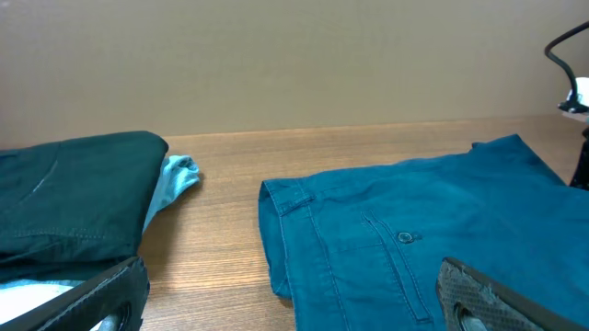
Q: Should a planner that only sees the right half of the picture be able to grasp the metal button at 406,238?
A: Yes
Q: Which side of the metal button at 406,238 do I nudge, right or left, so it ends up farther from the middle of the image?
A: Left
